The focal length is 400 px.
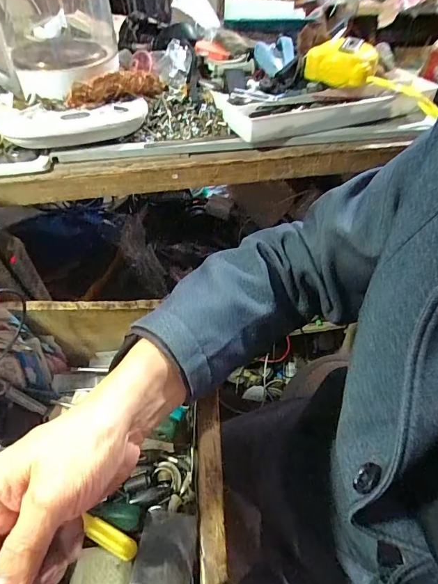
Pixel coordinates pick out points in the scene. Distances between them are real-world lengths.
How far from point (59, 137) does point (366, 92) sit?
1.254 feet

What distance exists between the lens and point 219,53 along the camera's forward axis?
51.7cm

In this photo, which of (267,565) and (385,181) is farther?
(267,565)

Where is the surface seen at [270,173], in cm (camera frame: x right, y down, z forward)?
(6.2, -14.1, 47.1)

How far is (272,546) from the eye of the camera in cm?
48.9

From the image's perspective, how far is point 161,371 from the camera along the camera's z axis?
29.3cm

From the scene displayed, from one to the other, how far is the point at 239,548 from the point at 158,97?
22.53 inches

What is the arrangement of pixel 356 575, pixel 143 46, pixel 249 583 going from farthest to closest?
pixel 143 46 → pixel 249 583 → pixel 356 575

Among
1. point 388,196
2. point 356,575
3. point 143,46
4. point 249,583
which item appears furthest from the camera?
point 143,46

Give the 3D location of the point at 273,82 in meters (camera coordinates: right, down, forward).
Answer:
(0.067, -0.259, 0.489)

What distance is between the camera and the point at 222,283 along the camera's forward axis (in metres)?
0.36

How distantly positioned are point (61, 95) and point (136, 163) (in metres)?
0.12

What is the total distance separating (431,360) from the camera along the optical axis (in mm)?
236

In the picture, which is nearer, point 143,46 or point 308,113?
point 308,113

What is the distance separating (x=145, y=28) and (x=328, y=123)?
0.31 m

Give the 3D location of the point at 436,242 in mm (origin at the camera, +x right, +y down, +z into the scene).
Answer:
(138, -31, 248)

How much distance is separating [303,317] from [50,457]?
0.26m

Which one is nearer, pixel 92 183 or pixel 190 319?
pixel 190 319

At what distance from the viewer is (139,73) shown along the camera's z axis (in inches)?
19.00

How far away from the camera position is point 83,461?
230 mm

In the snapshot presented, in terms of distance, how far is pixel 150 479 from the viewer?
40.2 cm

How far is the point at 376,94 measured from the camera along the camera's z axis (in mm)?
509

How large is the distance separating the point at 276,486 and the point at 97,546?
0.876ft
